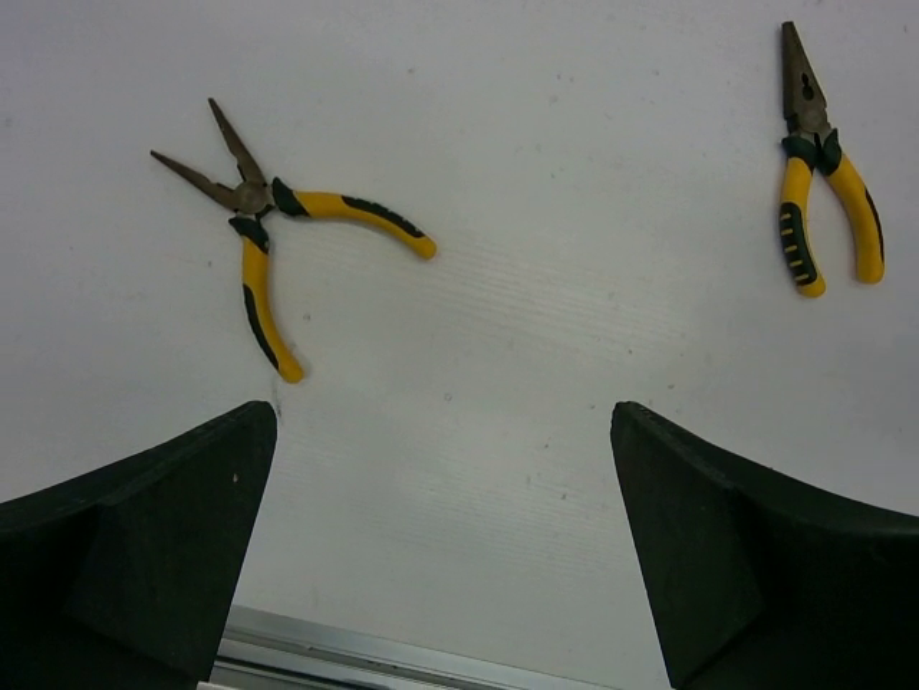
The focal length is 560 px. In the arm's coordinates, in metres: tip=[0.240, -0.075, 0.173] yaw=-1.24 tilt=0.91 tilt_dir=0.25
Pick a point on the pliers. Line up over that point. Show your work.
Pliers: pixel (253, 197)
Going straight down, the gripper lands at: (425, 388)
Offset right in the picture ~ -0.092 m
Offset up in the picture ~ 0.105 m
Picture right, in the arm's axes = (cos(yaw), sin(yaw)) = (cos(-1.24), sin(-1.24)) = (0.325, -0.946)
Picture up, in the arm's axes = (-sin(yaw), cos(yaw)) = (0.946, 0.325)
Move = offset right * picture right + offset up * picture up = -0.092 * (0.325, -0.946) + 0.105 * (0.946, 0.325) = (0.069, 0.121) m
Goal = tip + move = (0.240, -0.075) + (0.069, 0.121) = (0.309, 0.046) m
Length of the move = sqrt(0.069**2 + 0.121**2) = 0.139 m
Lined up already (within 0.02 m)? 0.139 >= 0.02, so no
